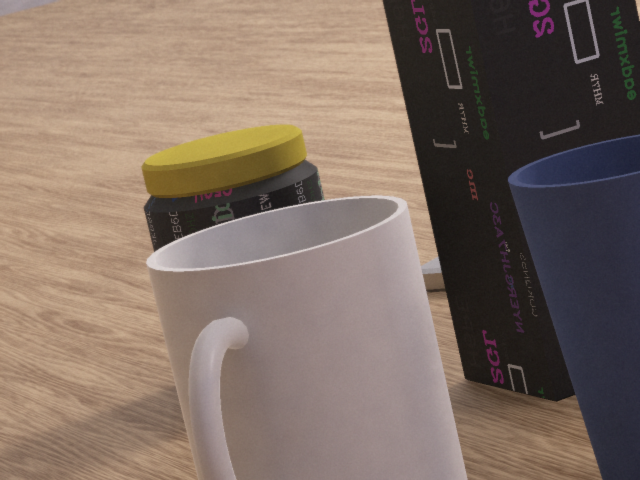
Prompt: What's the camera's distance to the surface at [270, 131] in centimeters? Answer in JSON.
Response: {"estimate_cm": 114.8}

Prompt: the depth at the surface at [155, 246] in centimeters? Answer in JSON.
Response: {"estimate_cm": 113.7}

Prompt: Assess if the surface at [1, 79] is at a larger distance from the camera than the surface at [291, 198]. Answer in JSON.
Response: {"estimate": true}

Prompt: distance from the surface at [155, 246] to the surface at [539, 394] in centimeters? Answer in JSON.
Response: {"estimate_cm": 20.7}

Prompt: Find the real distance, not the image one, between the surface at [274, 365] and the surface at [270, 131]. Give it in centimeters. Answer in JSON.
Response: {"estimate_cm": 33.3}

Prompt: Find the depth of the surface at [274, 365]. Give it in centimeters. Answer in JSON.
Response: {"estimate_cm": 82.8}

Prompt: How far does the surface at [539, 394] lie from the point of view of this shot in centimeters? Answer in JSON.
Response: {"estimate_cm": 102.1}

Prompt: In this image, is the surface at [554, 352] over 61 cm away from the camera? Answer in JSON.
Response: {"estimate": true}

